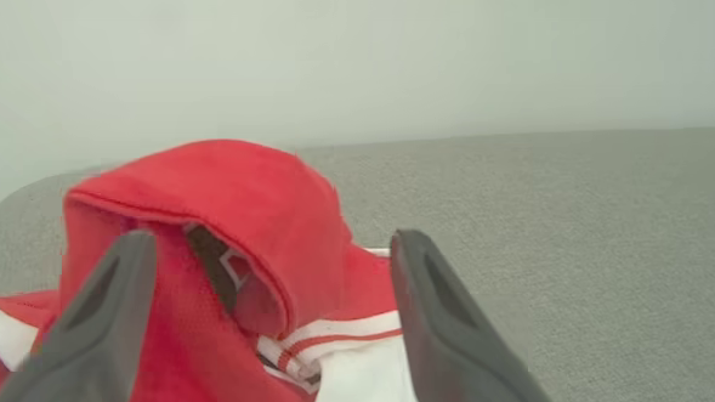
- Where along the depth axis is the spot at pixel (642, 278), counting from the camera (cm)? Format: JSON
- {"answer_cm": 40.3}
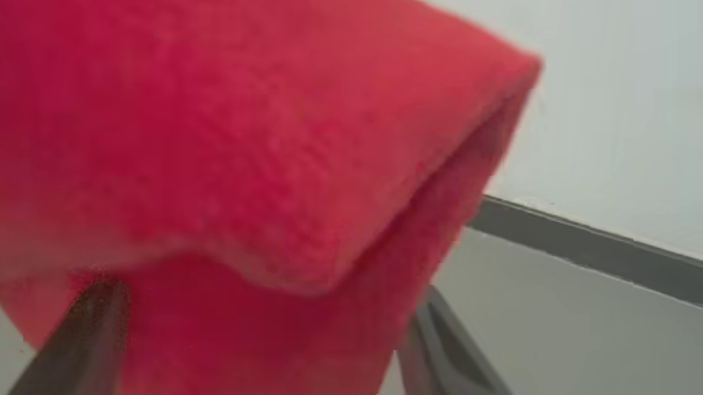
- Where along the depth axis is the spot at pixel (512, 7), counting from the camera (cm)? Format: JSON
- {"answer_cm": 56.3}
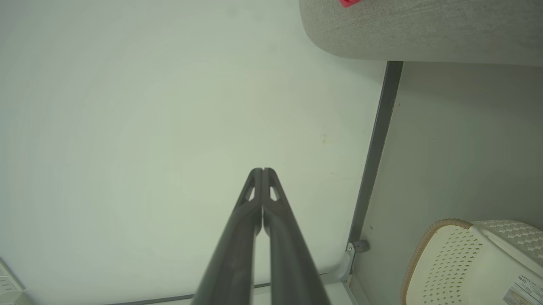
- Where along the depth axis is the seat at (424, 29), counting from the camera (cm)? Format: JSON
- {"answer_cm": 17.0}
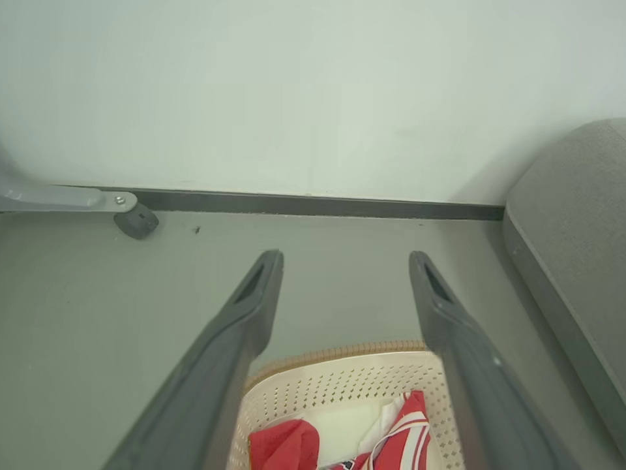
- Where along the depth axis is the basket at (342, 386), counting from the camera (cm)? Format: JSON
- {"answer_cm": 40.0}
